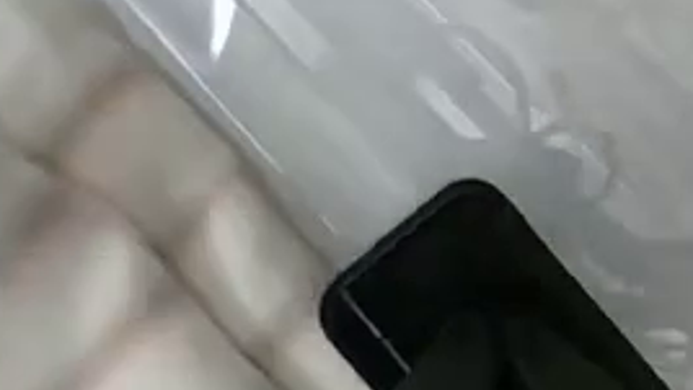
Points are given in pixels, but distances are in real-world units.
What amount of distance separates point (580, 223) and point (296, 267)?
0.218 feet

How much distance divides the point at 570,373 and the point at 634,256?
0.381 ft

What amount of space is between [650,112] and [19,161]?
0.452 feet

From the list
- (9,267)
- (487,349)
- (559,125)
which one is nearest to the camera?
(487,349)

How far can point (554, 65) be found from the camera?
0.193 meters

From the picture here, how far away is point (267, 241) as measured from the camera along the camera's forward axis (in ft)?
0.605

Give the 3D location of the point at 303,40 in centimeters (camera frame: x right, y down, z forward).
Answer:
(-1.0, -3.7, 20.1)

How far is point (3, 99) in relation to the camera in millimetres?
182

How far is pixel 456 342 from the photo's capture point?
0.306 ft

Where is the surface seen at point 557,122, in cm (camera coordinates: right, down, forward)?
(5.0, -1.7, 19.3)

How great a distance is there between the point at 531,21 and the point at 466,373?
0.128 metres

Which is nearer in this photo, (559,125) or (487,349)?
(487,349)

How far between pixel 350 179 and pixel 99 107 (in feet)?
0.188

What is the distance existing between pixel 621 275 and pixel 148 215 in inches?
4.24

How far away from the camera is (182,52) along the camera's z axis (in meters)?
0.205

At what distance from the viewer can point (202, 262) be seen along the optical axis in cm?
18.3

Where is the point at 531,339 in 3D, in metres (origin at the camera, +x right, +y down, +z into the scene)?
(0.021, 0.016, 0.094)

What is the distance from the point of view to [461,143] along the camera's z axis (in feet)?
0.642

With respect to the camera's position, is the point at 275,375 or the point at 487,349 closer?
the point at 487,349

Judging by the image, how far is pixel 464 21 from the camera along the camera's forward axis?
7.72 inches

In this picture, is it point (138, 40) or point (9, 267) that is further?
point (138, 40)

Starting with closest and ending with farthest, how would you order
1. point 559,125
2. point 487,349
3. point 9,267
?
point 487,349 < point 9,267 < point 559,125

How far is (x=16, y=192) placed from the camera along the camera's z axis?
0.171 metres
